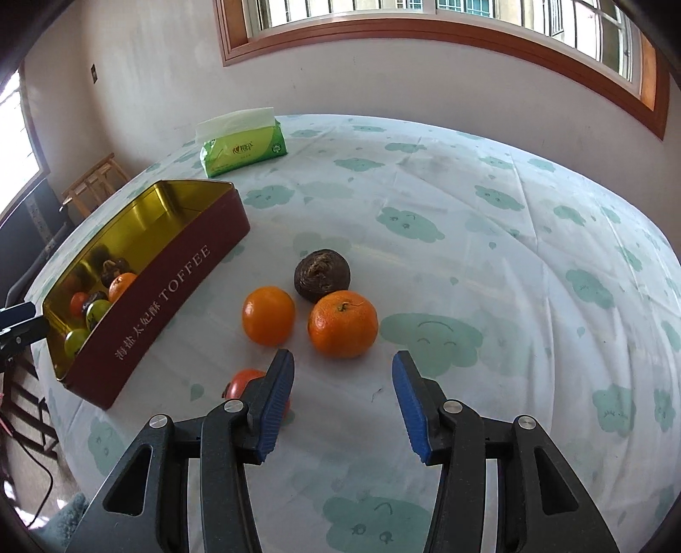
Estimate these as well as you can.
how far is it the tablecloth at (468, 213) to pixel (148, 301)
[A] 305 mm [B] 437 mm
A
Does the gap between the lens and the tablecloth at (468, 213) exceed 100 mm?
[A] Yes [B] No
A
Between pixel (340, 197) and pixel (363, 76), how far is it?
[A] 5124 mm [B] 620 mm [C] 1254 mm [D] 2534 mm
B
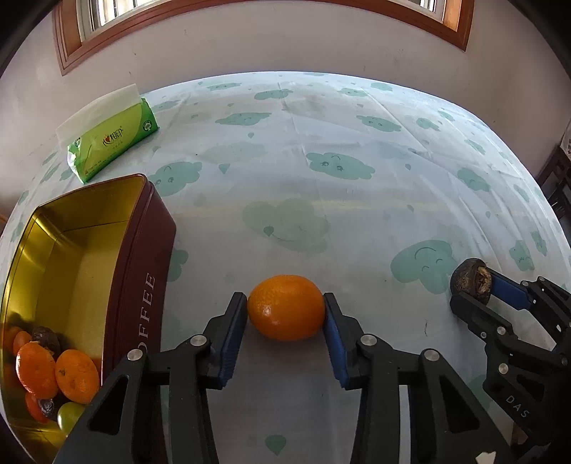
how far is it the round orange fruit at (286, 307) to the tissue pack at (111, 143)
[A] 536 mm [B] 158 mm [C] 291 mm
C
Does the gap between the lens and the round orange fruit at (286, 307) exceed 40 mm?
[A] Yes [B] No
A
Between pixel (419, 311) and the desk cloth at (321, 150), how far is it?
[A] 174 mm [B] 292 mm
A
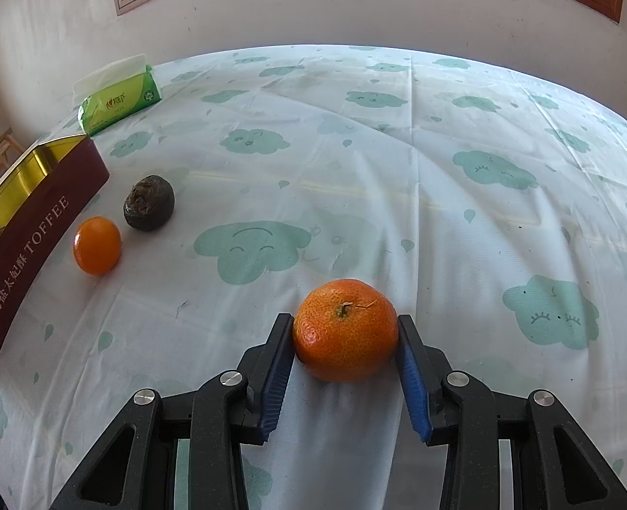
how far is it the dark brown fruit at (149, 202) to the mandarin at (345, 329)
[A] 153 mm [B] 525 mm [C] 348 mm [D] 230 mm
A
Does the gap between the lens and the dark brown fruit at (149, 202) exceed 100 mm?
[A] Yes [B] No
A
Between pixel (350, 429) and pixel (195, 192), how far is it?
[A] 84 mm [B] 39 mm [C] 401 mm [D] 184 mm
D
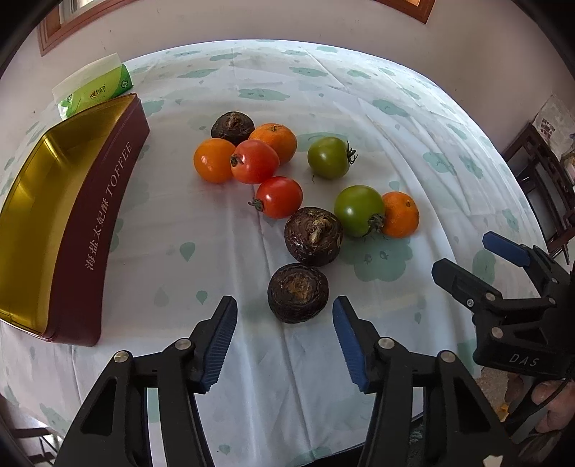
how far is it pixel (440, 389) to pixel (442, 87)
[A] 554 mm [B] 1219 mm [C] 2680 mm [D] 5892 mm
B
Does the gap between the lens and pixel (138, 338) exceed 180 mm?
[A] No [B] Yes
A
Between pixel (138, 338) and pixel (411, 203), how far is it?
[A] 72 mm [B] 41 mm [C] 221 mm [D] 126 mm
C
